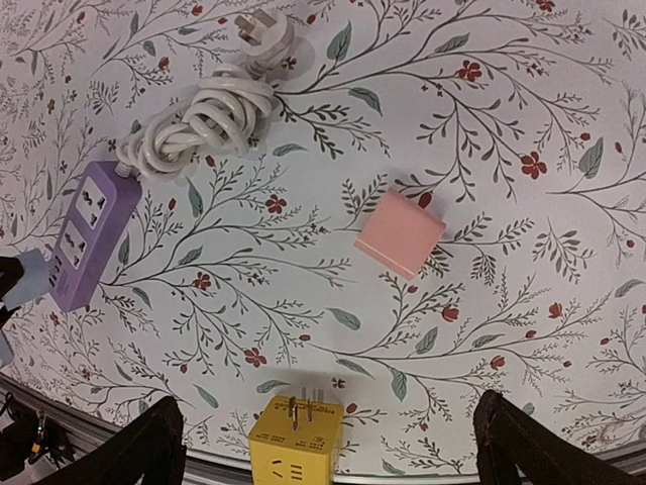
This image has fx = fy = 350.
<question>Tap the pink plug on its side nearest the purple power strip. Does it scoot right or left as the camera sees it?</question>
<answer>right</answer>
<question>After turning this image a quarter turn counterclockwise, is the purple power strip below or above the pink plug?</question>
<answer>below</answer>
